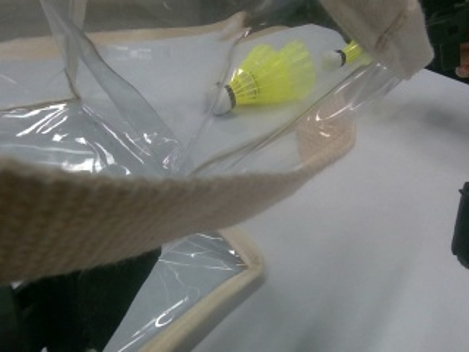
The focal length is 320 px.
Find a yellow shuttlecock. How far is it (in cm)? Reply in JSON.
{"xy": [273, 79], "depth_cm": 32.0}
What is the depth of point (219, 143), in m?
0.271
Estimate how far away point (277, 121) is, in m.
0.319
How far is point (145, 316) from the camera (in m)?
0.145
